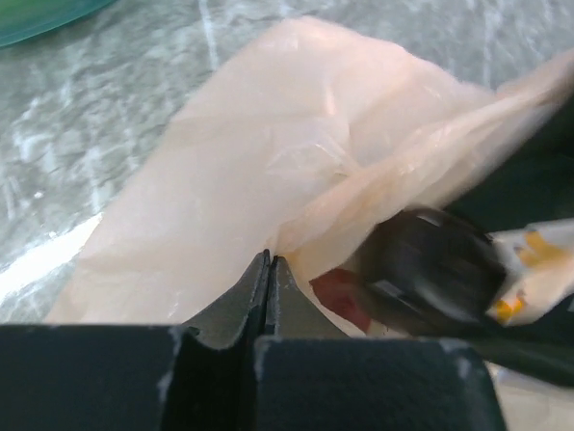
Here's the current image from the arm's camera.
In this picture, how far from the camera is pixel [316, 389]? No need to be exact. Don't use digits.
Thirty-one millimetres
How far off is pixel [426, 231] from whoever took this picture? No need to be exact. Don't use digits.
One hundred fifty-four millimetres
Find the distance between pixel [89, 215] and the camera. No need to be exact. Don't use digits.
Two hundred sixty-nine millimetres
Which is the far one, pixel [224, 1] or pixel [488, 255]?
Pixel [224, 1]
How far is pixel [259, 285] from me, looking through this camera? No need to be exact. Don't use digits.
One hundred eight millimetres
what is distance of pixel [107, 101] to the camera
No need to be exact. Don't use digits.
Two hundred seventy-eight millimetres
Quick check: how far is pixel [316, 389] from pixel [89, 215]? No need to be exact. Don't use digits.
Two hundred seventy-nine millimetres
